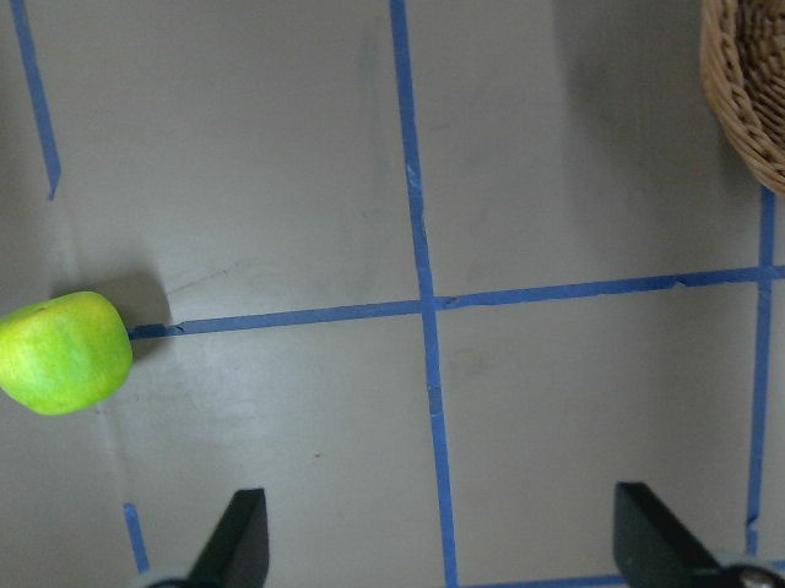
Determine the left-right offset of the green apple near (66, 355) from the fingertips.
left 22.0 cm

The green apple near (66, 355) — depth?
approximately 35.7 cm

